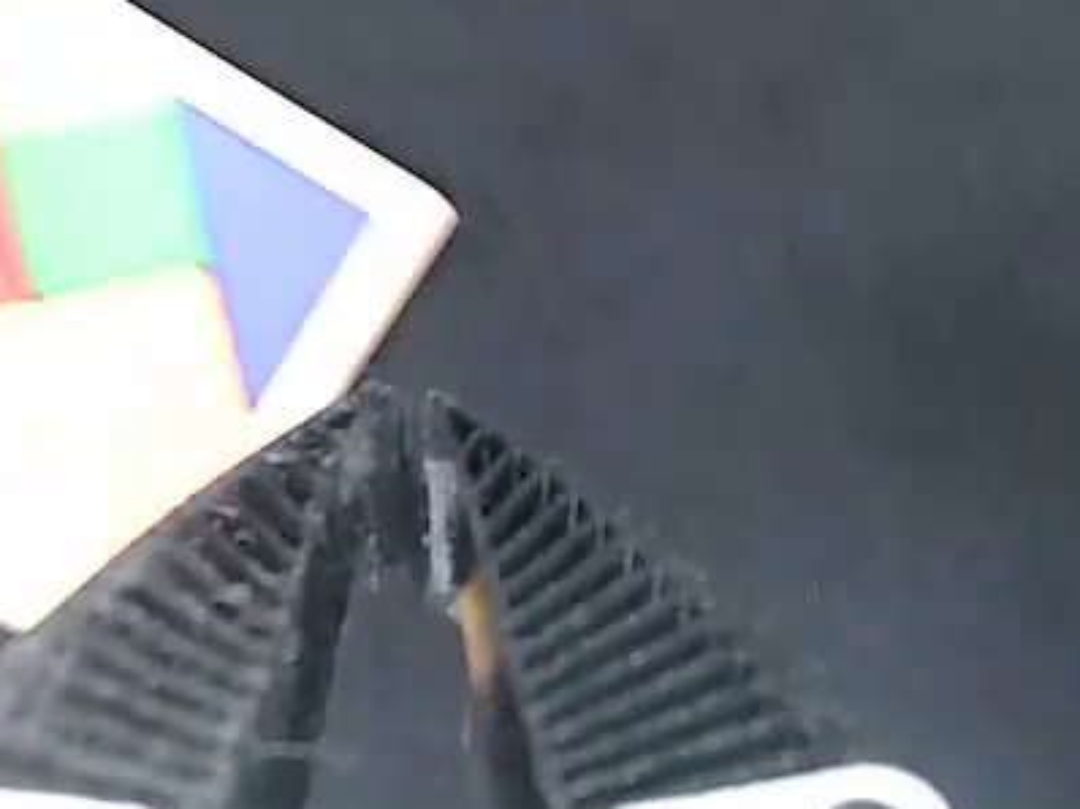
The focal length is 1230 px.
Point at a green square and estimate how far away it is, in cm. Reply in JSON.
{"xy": [104, 210], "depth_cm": 24.9}
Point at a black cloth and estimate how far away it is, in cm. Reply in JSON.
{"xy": [858, 6], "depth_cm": 26.5}
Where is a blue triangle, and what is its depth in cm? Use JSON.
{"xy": [278, 229], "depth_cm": 25.3}
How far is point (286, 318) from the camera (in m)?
0.255
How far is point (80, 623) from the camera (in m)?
0.092
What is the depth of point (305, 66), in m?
0.254
